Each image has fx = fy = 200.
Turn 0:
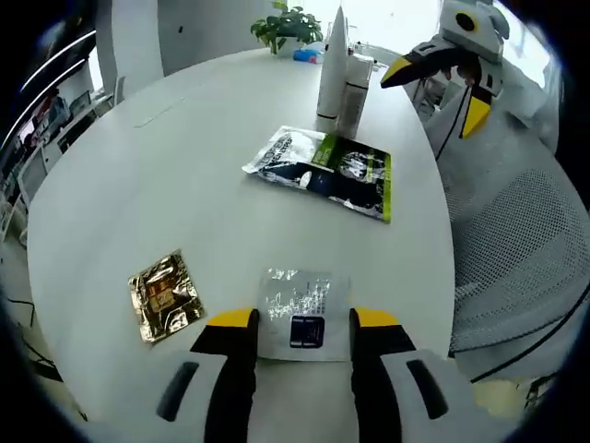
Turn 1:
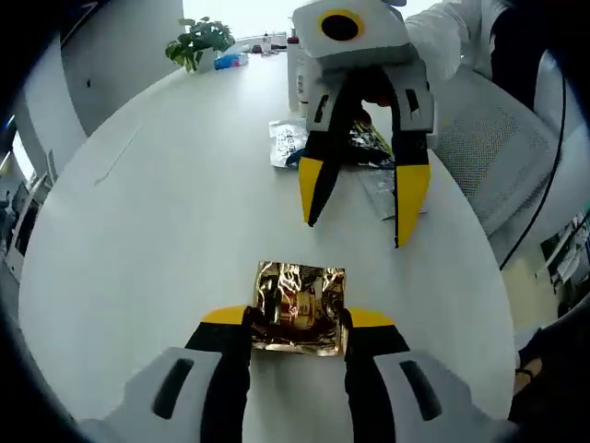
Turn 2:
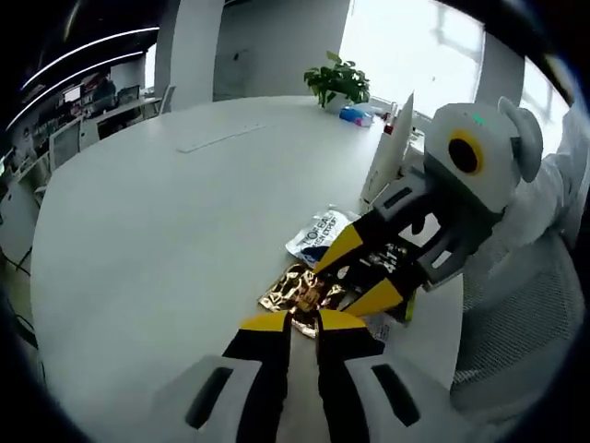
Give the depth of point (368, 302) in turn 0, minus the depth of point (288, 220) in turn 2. -0.115 m
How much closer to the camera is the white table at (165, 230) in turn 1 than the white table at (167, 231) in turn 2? 0.043 m
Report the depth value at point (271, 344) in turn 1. 0.104 m
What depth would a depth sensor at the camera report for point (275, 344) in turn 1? 0.105 m
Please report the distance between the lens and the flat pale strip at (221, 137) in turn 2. 0.440 m
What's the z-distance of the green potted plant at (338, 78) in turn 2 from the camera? 0.791 m
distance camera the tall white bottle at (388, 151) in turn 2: 0.200 m
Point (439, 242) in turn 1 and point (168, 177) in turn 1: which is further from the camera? point (168, 177) in turn 1
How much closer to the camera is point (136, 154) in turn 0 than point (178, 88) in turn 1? 0.275 m
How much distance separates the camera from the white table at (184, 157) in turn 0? 0.219 m
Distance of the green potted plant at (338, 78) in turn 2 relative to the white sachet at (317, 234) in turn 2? 0.946 m
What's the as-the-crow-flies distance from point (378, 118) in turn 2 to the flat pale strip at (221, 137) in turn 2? 1.261 m
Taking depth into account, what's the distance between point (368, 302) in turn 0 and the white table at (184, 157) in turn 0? 0.267 m
